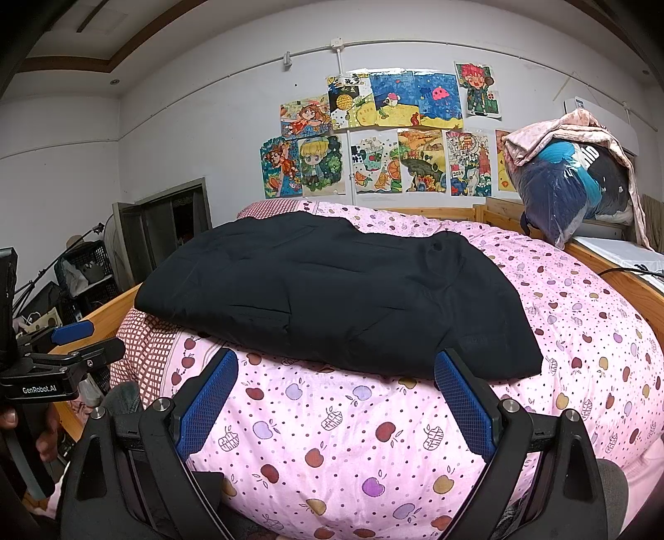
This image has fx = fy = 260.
**Question:** Let me check the distance from the spot at pixel column 205, row 335 to the spot at pixel column 465, row 149. I need it in cm.
**Answer:** Somewhere around 141.1 centimetres.

**Question:** Camera-to-spot at pixel column 403, row 491 range? I need it in cm.
**Answer:** I'd say 14.4 centimetres.

**Question:** Report the point-to-point distance between the spot at pixel column 403, row 491 and the spot at pixel column 264, row 305. I need it in cm.
**Answer:** Looks like 21.5 centimetres.

**Question:** At what distance from the camera does the spot at pixel column 205, row 335 appear? I need it in cm.
**Answer:** Roughly 27.5 centimetres from the viewpoint.

**Question:** Is the camera closer to the spot at pixel column 415, row 462 than to the spot at pixel column 418, row 305? Write 1 for yes and 0 for no.
**Answer:** 1

**Question:** How long would a straight line from the spot at pixel column 415, row 462 to the spot at pixel column 473, row 363 be? I need it in cm.
**Answer:** ~9.9 centimetres

**Question:** What distance is the spot at pixel column 473, row 363 from the camera at? I need it in cm.
**Answer:** 19.0 centimetres from the camera.

